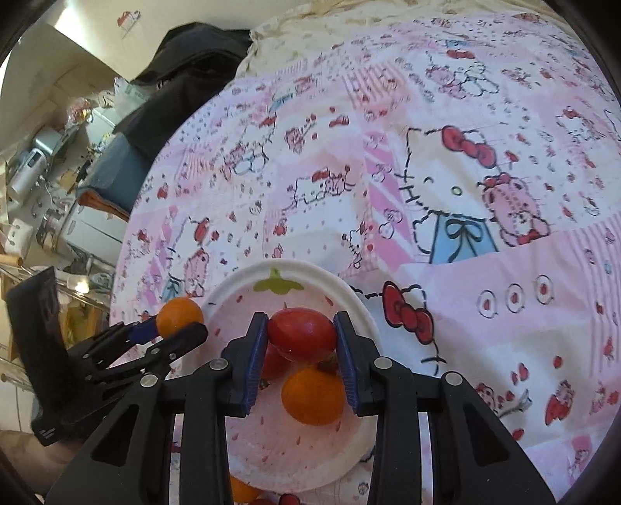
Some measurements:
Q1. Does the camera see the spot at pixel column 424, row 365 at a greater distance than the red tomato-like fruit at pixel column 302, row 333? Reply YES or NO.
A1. YES.

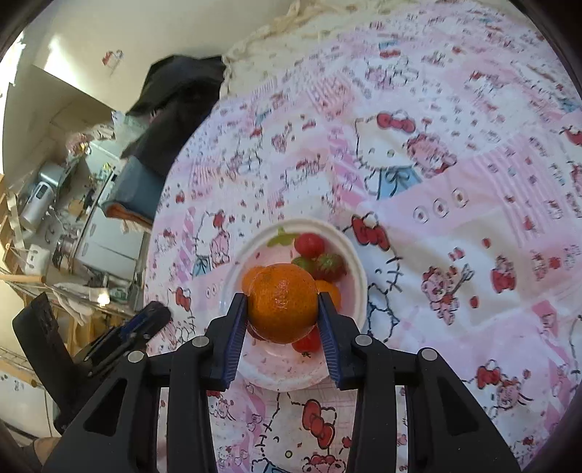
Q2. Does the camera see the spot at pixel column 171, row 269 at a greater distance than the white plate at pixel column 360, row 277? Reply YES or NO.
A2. YES.

